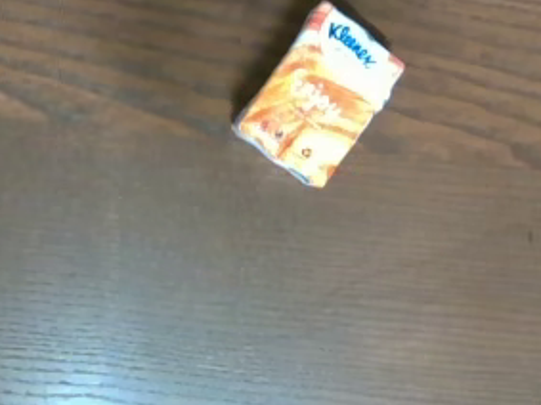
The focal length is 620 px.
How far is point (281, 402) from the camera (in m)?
0.32
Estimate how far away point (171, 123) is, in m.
0.31
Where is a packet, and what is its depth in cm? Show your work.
Location: (320, 100)
Edge pixels: (272, 161), (368, 30)
Apparent span = sqrt((368 - 272)^2 + (161 - 30)^2) = 162 px
Real span: about 7.6 cm
Depth = focal length * real span / apparent span = 620 * 7.6 / 162 = 29.1 cm
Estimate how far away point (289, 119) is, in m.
0.29
